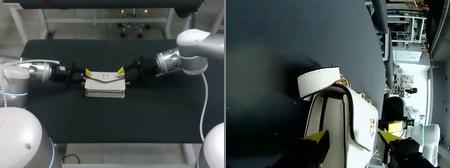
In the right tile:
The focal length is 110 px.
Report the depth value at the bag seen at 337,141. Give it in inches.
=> 4.1
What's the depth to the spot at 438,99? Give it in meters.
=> 3.637
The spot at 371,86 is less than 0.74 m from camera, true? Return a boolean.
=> True
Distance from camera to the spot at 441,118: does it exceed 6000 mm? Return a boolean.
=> False
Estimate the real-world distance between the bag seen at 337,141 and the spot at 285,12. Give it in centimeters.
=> 14.5
